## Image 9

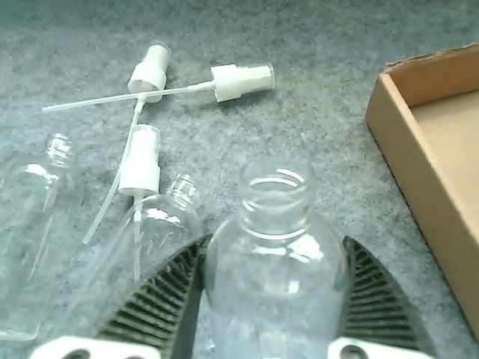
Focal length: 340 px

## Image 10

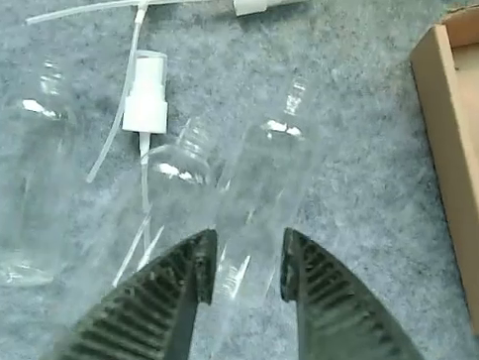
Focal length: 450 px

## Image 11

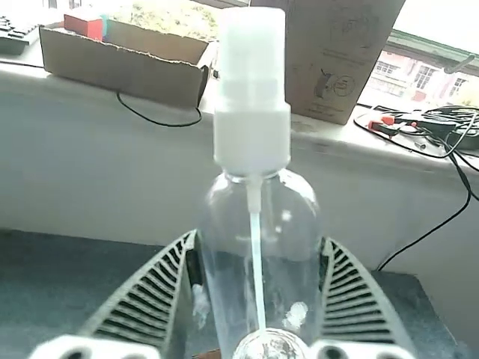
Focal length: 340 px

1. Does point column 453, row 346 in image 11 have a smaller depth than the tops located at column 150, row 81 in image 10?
No
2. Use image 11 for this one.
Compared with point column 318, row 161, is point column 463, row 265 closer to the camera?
No
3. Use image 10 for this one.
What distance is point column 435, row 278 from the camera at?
Roughly 23.3 centimeters
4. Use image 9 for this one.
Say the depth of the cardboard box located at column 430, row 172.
Roughly 16.2 centimeters
